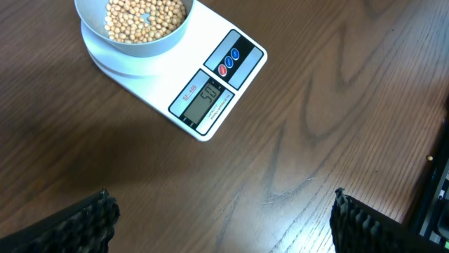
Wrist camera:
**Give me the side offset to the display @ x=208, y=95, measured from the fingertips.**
left by 2.3 centimetres

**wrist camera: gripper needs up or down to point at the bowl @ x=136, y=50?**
up

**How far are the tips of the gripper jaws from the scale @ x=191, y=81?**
21.0 centimetres

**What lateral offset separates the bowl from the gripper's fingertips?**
left by 9.2 centimetres

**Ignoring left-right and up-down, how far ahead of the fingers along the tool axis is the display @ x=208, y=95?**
20.0 centimetres

